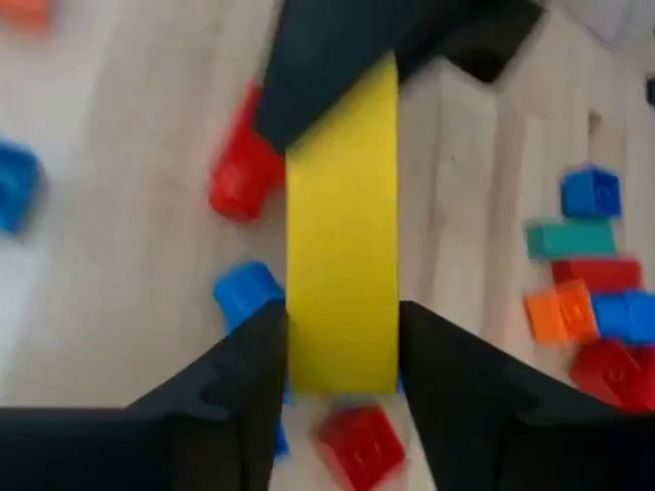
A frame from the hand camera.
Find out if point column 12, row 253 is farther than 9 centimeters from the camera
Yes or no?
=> Yes
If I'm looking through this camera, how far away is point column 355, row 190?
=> 9.6 centimeters
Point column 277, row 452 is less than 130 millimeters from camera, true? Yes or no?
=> No
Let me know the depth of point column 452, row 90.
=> 29.4 centimeters
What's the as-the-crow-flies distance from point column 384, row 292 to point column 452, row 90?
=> 23.6 centimeters
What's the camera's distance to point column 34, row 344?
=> 16.7 centimeters
